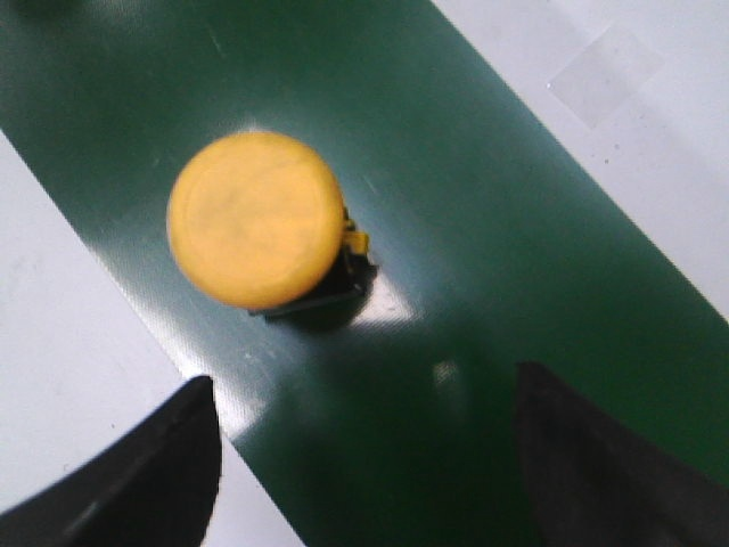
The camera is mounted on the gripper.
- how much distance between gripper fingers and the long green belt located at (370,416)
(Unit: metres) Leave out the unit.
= 0.069
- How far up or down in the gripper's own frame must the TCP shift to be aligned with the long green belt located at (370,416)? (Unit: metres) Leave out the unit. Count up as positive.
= -0.041
